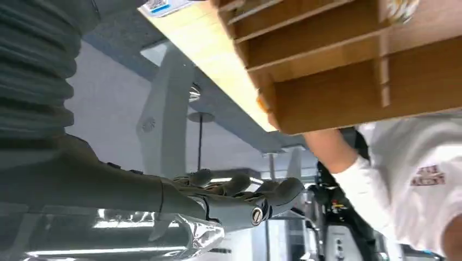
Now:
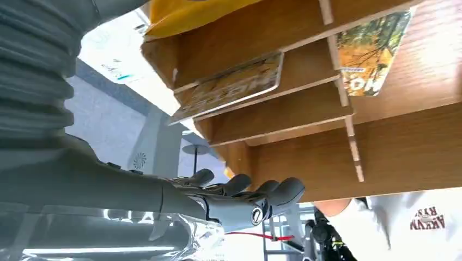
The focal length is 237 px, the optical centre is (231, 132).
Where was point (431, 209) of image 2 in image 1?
[432, 167]
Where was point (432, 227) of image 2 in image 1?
[433, 184]
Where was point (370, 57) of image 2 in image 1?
out of view
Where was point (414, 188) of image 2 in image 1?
[436, 109]
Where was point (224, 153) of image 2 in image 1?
[258, 79]
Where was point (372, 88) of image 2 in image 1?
[404, 14]
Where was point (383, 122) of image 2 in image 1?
[409, 52]
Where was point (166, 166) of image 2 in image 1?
[174, 130]
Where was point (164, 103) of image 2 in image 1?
[188, 45]
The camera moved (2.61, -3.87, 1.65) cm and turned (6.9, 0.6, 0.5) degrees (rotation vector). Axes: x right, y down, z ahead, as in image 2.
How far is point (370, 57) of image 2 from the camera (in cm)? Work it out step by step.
In image 1: out of view, so can't triangulate
Depth ≈ 16.5 cm
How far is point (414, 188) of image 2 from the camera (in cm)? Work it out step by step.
In image 1: (436, 109)
Lens distortion: small
Without the rotation = (436, 109) rotated by (-6.9, -0.6, -0.5) degrees = (431, 136)
Disparity in y = 136 − 188 = -52 px
Pixels from centre = 136 − 132 = 4 px
Depth = (focal length × move down − pixels from centre × move ahead) / disparity = (237 × (-3.87) − 4 × 1.65) / (-52) = (-917.19 − 6.6) / (-52) = -923.79 / (-52) = 17.8 cm
